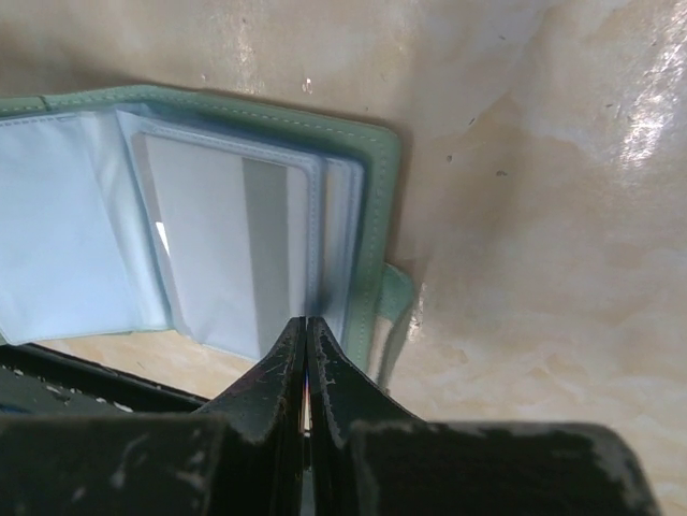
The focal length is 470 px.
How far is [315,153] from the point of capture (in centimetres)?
12.3

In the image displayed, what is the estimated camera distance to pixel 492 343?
0.147 meters

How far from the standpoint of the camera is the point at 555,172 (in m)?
0.109

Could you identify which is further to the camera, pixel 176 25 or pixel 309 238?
pixel 309 238

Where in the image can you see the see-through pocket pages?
[27, 227]

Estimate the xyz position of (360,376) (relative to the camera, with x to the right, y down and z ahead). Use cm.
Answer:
(0.3, 2.4, 9.4)

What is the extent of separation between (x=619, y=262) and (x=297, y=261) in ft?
0.286

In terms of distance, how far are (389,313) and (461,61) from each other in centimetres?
8.0

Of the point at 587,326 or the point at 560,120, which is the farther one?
the point at 587,326

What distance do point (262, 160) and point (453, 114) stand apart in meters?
0.052

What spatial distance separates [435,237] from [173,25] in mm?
89

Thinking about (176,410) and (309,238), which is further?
(176,410)

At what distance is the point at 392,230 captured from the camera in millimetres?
133

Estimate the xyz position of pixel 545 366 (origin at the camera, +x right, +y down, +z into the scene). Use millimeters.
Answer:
(62, 33, 145)

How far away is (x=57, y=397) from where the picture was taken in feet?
1.002

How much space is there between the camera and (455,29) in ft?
0.320

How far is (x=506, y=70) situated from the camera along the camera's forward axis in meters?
0.099

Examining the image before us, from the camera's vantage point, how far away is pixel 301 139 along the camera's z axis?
0.407 feet
